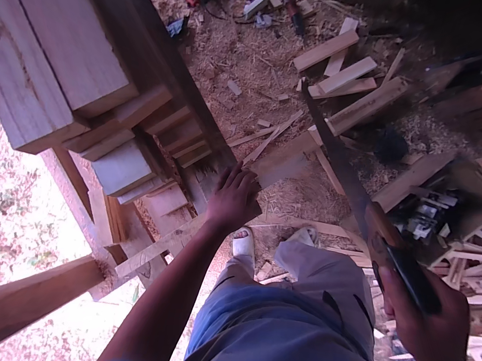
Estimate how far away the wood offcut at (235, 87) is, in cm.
132.8
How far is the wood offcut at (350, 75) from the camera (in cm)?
130.2
